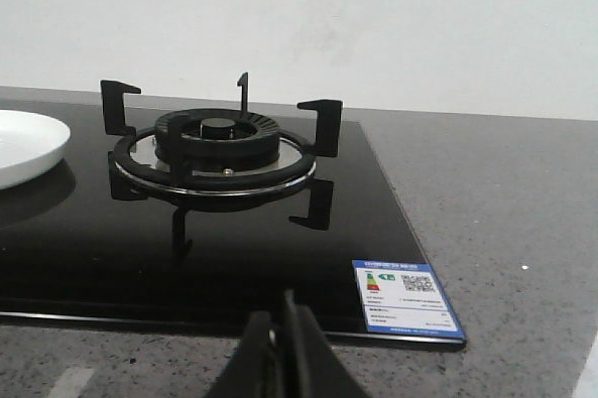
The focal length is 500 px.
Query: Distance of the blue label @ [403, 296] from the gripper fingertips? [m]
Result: 0.163
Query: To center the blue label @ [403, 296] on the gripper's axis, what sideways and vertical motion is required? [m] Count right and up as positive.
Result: (0.066, -0.064)
